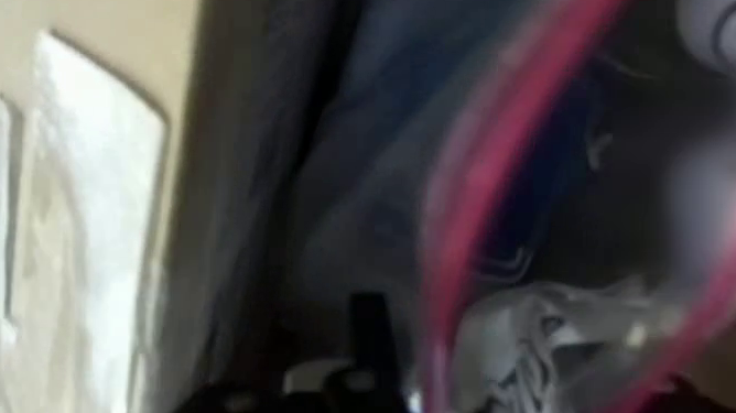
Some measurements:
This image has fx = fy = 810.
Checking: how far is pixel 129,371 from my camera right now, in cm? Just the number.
15.3
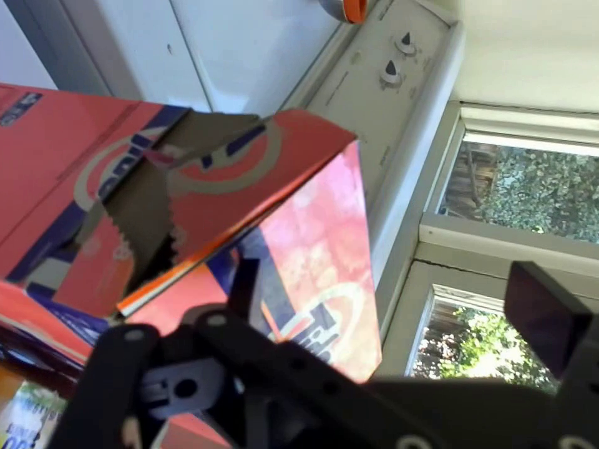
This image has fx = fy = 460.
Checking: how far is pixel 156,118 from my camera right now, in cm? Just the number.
19.5
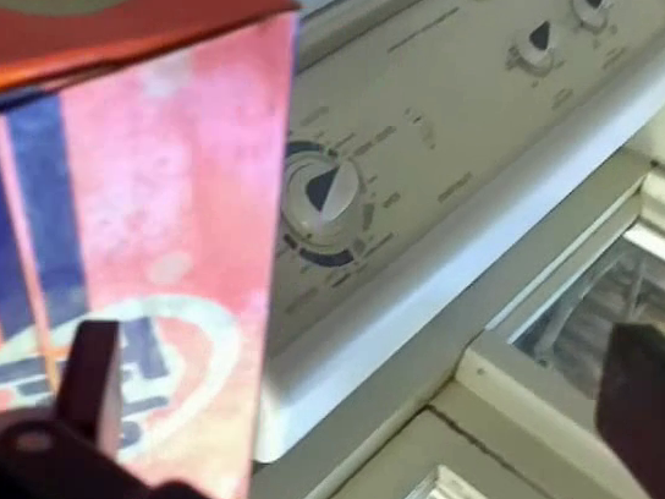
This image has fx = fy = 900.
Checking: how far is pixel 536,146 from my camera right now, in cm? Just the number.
77.0
